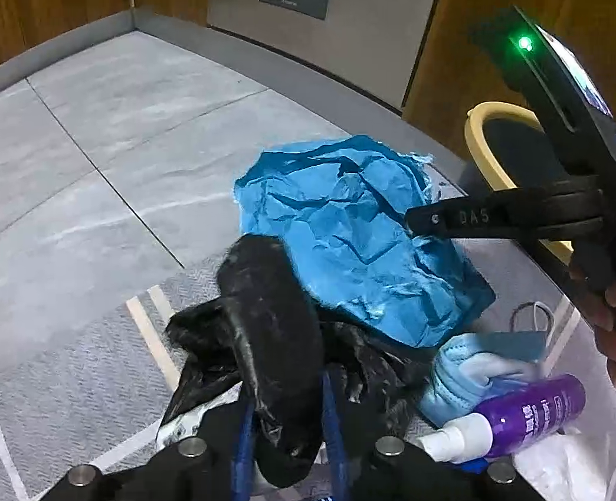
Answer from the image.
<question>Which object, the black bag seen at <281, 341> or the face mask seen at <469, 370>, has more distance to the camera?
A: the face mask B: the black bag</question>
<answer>A: the face mask</answer>
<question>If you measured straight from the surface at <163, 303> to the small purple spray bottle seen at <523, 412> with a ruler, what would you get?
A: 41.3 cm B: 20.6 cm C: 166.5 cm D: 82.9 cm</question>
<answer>B: 20.6 cm</answer>
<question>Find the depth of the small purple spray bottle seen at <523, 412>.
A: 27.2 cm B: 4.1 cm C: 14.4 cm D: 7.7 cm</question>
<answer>C: 14.4 cm</answer>
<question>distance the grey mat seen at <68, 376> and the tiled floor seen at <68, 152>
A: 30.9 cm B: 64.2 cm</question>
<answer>B: 64.2 cm</answer>
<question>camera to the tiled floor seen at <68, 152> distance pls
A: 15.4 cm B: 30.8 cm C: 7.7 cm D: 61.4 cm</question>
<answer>D: 61.4 cm</answer>
